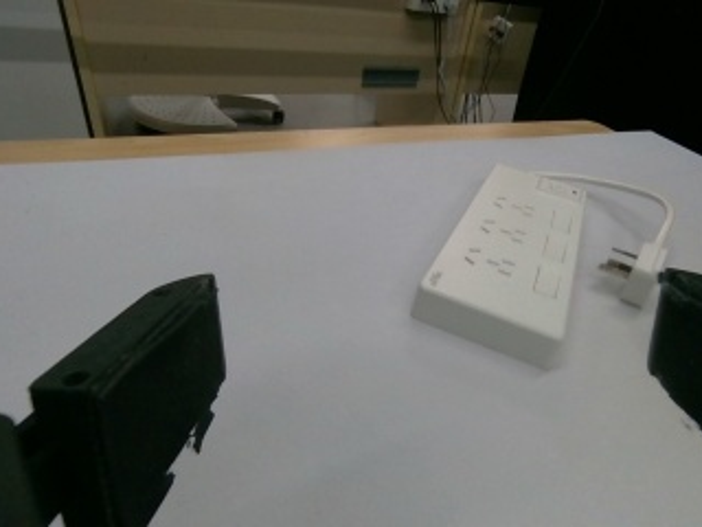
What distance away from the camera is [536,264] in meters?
0.303

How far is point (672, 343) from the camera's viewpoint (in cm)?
8.1

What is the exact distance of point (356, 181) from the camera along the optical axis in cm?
42.5

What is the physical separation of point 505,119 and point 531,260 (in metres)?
1.632

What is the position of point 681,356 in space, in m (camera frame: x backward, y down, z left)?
(-0.079, 0.016, -0.058)

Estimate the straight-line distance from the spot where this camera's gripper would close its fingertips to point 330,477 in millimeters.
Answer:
125

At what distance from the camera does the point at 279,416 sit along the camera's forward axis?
0.224 metres

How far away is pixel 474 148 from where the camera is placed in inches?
20.41

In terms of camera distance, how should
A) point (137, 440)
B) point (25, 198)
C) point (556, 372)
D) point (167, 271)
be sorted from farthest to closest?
point (25, 198)
point (167, 271)
point (556, 372)
point (137, 440)

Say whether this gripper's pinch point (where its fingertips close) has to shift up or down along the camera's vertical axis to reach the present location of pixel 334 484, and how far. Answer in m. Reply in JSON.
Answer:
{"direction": "down", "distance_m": 0.085}

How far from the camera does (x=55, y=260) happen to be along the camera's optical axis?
29.9 cm

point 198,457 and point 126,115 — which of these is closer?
point 198,457

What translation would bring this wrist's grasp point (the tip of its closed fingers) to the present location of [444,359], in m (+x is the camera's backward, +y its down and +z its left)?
(-0.150, 0.046, -0.034)

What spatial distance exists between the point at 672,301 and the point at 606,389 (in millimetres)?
203

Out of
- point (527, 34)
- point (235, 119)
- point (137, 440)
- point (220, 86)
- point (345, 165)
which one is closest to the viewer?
point (137, 440)

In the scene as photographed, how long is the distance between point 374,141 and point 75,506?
20.71 inches

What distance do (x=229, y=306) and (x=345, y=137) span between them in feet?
1.072

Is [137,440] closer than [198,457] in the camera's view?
Yes

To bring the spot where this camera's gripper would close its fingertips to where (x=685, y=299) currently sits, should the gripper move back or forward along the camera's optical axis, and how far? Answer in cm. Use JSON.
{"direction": "back", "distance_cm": 3.5}

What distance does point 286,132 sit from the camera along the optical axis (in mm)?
547

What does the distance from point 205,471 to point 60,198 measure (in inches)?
9.86

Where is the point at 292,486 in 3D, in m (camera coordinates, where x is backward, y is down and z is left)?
(-0.198, 0.092, 0.024)

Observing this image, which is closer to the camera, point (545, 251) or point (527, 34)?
point (545, 251)

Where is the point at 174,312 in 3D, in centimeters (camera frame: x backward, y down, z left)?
(-8.1, 0.8, 2.9)

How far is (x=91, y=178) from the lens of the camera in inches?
14.99

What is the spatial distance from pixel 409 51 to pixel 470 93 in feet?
0.955

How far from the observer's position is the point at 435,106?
1686mm
